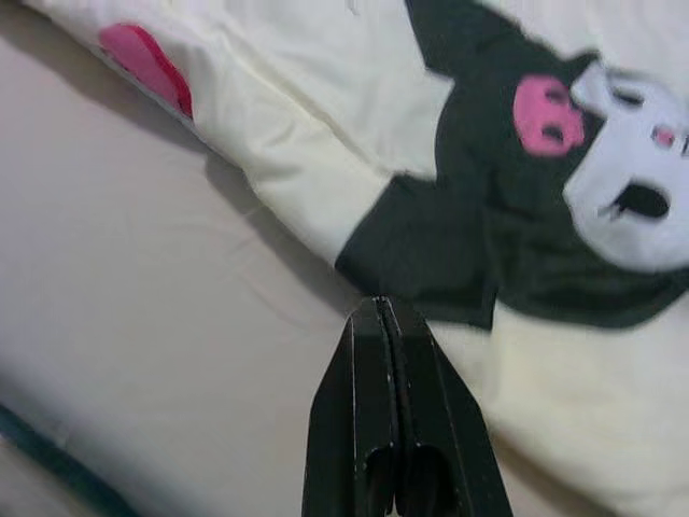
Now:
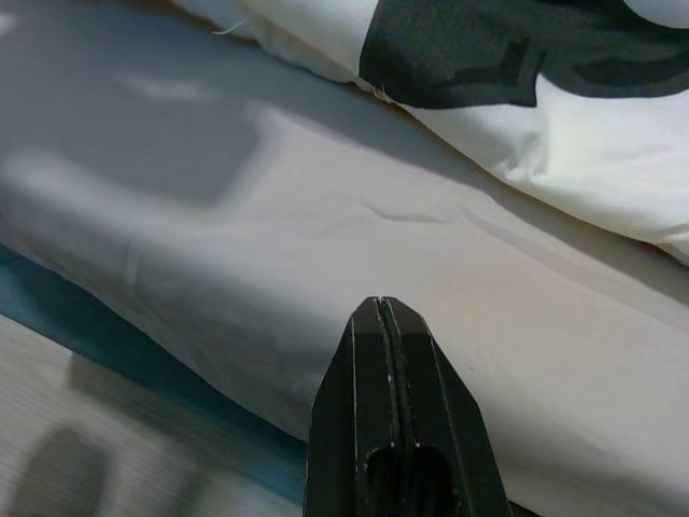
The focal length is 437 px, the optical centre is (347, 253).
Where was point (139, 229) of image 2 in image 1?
[47, 382]
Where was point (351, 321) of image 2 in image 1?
on the gripper
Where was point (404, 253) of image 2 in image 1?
hidden
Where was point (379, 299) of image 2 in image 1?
on the gripper
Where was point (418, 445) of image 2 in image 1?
on the gripper
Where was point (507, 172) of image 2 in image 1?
hidden
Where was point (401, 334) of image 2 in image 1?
on the gripper
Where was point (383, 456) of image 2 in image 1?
on the gripper
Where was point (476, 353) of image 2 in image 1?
out of view
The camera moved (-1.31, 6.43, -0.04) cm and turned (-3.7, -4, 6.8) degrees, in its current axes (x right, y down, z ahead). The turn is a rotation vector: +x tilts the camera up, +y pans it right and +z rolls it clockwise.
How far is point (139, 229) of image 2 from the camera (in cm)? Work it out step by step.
Match in image 1: (47, 382)
Lens distortion: small
Without the rotation = (47, 382) rotated by (3.7, 4, -6.8) degrees = (109, 378)
Shift in y = 378 - 229 = 149 px
Pixels from centre = 378 - 253 = 125 px
Depth = (focal length * move down - pixels from centre * move ahead) / shift = (437 * 6.43 - 125 * (-0.04)) / 149 = (2809.91 - (-5)) / 149 = 2814.91 / 149 = 18.9 cm
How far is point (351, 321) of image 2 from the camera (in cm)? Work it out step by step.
Match in image 1: it moves with the camera, so can't triangulate
Estimated depth ≈ 9.2 cm
